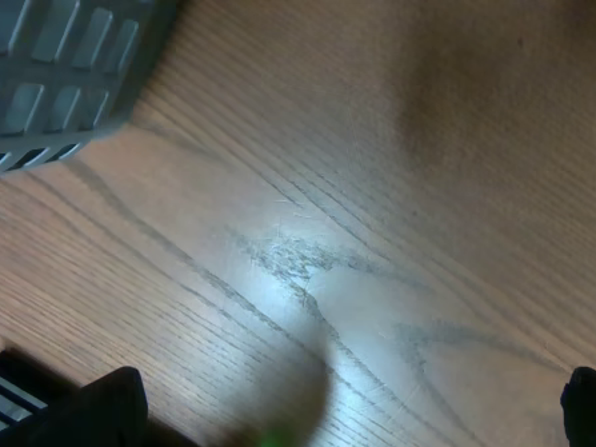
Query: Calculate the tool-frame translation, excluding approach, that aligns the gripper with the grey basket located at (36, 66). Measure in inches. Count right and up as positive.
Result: [-4.5, 2.4]
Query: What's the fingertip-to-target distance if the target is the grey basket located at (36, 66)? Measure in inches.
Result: 6.4
